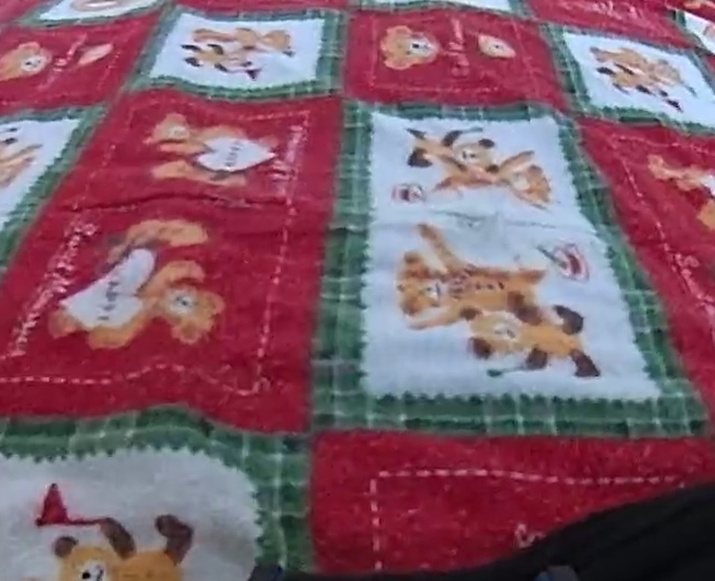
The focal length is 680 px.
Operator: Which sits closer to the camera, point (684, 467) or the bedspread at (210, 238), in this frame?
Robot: Point (684, 467).
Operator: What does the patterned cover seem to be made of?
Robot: Soft, fuzzy fabric
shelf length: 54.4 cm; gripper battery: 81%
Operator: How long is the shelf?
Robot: 54.4 cm
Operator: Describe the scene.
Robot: A fuzzy patterned blanket is spread out and fills nearly the whole view. It has red and white patches with cartoon bears and other animals, and green plaid borders around the white ones. A dark object covers the bottom right corner.
